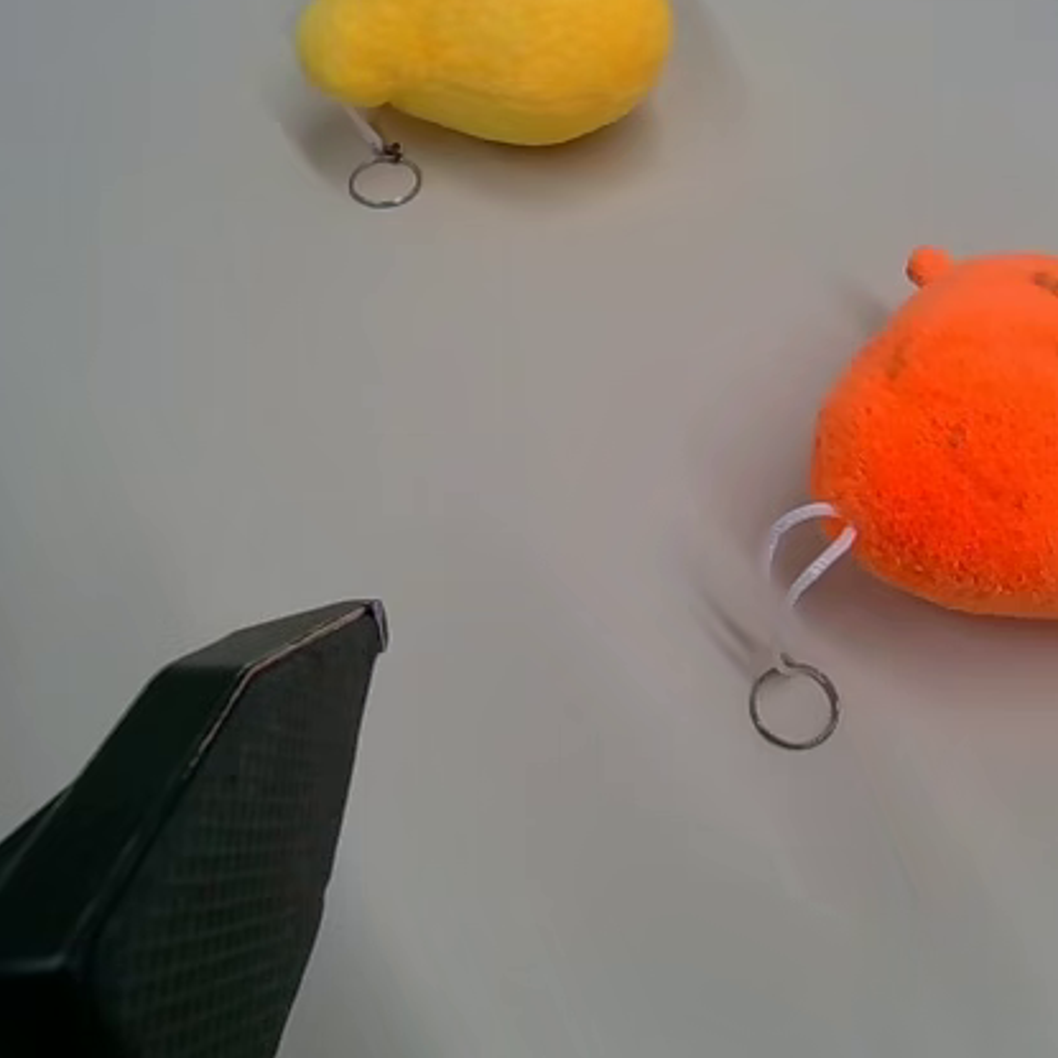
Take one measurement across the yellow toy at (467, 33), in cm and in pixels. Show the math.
Physical span ~ 9.3 cm
Edge pixels: (297, 33), (671, 33)
Span in the image = 671 - 297 = 374 px
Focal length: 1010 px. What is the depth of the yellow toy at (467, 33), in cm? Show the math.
Distance from the camera = focal length * physical span / span in the image = 1010 * 9.3 / 374 = 25.1 cm
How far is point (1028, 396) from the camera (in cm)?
17.5
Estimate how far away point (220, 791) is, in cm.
6.7
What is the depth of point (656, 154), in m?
0.284
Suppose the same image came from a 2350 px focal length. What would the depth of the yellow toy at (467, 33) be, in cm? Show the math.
Distance from the camera = focal length * physical span / span in the image = 2350 * 9.3 / 374 = 58.4 cm
